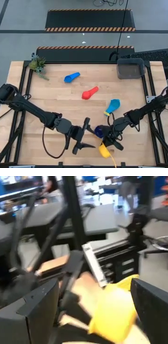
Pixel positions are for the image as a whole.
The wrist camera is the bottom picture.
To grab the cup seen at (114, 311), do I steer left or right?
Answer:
right
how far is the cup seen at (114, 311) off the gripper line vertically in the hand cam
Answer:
down: 2 inches
